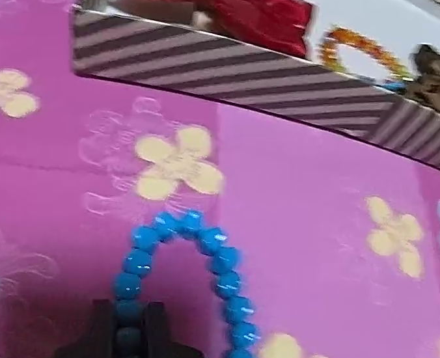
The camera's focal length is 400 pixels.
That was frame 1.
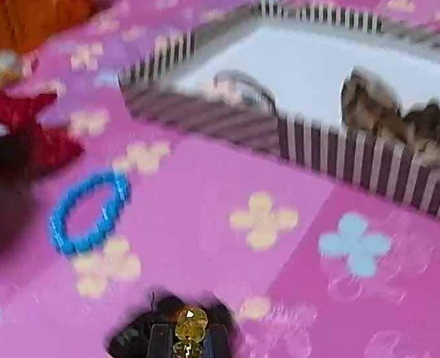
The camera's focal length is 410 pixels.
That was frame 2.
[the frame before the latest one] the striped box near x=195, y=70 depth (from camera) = 17.1 cm
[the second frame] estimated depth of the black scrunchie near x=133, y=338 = 15.1 cm
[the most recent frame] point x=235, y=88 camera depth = 35.0 cm
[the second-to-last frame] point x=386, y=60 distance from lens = 26.1 cm
